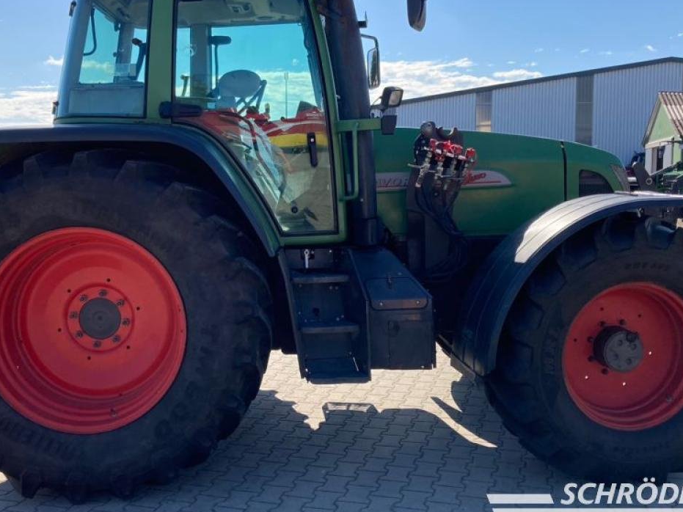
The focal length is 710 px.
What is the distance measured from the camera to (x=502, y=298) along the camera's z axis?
3376 mm

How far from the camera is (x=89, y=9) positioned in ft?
11.7

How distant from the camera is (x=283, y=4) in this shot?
11.8 feet

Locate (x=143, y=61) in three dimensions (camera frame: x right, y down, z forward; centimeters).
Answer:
(-102, -100, 357)

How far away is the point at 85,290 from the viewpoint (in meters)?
3.51

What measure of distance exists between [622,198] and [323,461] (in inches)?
82.2

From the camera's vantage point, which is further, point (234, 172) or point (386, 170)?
point (386, 170)

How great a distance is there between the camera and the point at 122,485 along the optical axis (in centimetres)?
329

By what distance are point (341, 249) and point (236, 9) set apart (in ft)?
4.53

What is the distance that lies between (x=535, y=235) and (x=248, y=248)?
1.42 m

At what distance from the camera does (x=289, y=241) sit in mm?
3728

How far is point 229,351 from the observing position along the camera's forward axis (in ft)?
10.7

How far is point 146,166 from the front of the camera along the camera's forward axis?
10.7 feet

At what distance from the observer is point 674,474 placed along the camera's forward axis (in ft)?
12.0

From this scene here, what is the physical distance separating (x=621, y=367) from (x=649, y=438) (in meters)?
0.36

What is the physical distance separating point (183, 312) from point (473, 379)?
2361 mm

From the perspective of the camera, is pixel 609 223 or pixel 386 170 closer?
pixel 609 223

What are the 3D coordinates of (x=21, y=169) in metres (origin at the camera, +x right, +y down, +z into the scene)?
(-1.52, -0.41, 3.30)

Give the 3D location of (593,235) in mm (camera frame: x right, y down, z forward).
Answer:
(1218, -99, 3474)

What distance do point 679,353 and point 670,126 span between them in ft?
92.9
